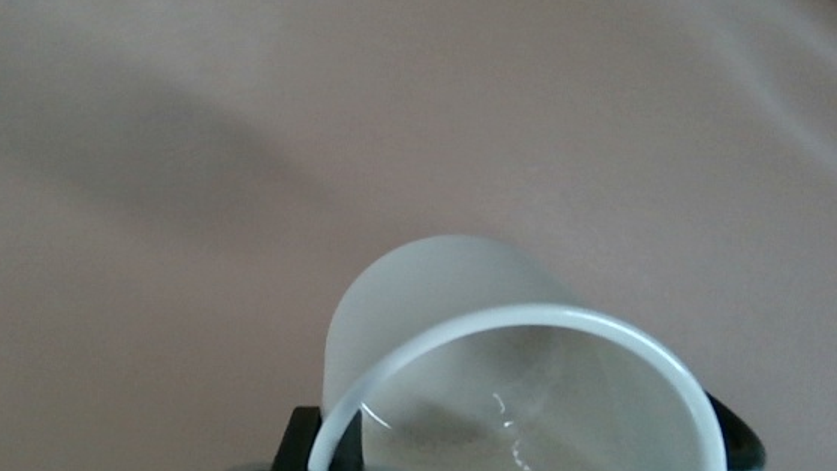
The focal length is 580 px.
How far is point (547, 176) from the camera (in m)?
0.43
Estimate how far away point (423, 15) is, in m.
0.40
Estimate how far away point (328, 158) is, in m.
0.41
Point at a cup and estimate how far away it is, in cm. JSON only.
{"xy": [484, 381], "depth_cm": 21.3}
